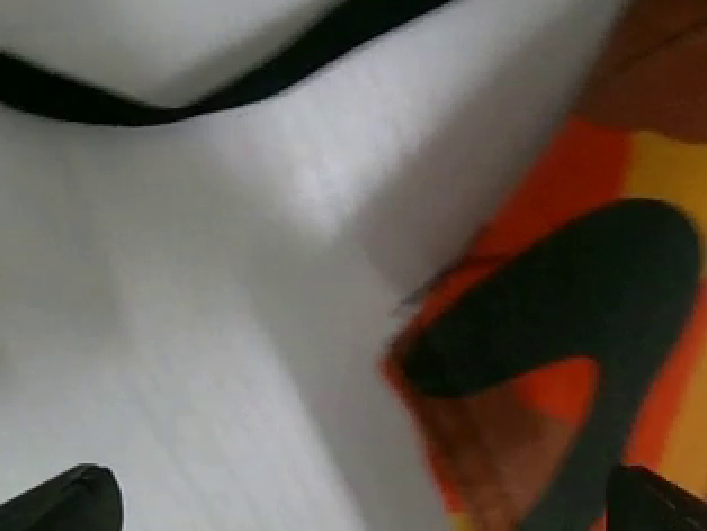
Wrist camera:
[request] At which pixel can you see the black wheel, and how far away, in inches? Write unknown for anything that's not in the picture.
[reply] unknown
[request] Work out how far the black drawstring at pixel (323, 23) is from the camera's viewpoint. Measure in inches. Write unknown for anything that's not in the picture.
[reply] About 6.7 inches from the camera.
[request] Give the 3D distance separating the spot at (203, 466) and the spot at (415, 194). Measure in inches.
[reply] They're about 2.9 inches apart.
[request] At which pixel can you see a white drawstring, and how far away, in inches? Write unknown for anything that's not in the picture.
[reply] unknown
